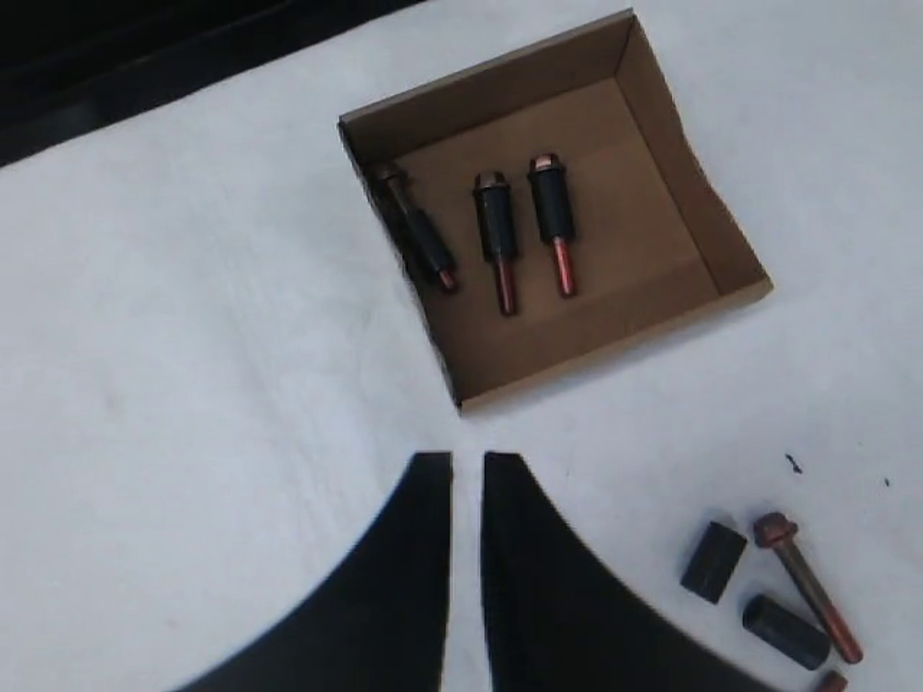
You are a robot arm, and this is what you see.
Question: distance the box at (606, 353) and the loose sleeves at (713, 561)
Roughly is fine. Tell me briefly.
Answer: Roughly 10 centimeters.

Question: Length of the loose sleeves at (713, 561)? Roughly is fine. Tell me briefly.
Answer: Roughly 3 centimeters at its longest.

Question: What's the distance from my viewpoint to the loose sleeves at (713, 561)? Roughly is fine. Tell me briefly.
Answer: Around 31 centimeters.

